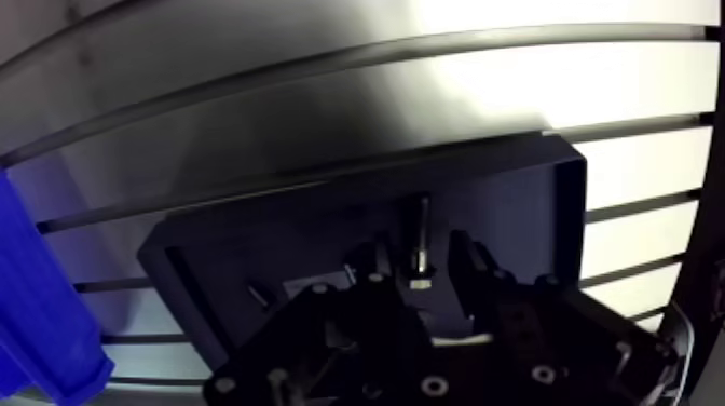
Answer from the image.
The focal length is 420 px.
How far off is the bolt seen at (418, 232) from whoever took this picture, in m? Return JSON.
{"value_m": 0.188}
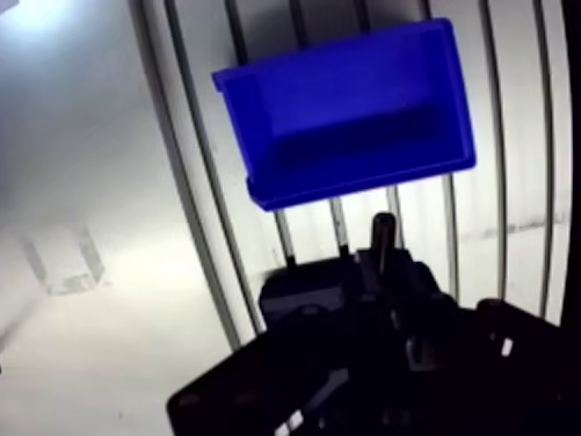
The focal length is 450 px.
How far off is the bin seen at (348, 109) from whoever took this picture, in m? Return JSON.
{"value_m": 0.347}
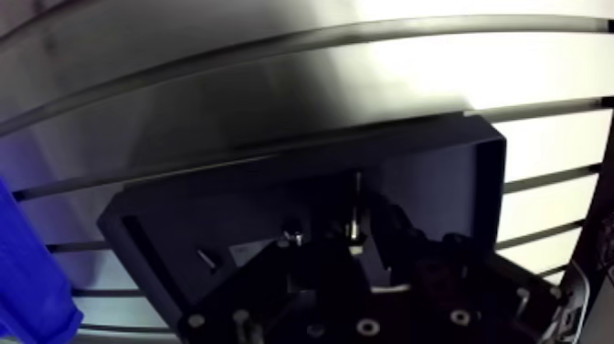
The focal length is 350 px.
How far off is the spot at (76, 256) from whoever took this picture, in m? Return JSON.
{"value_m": 0.224}
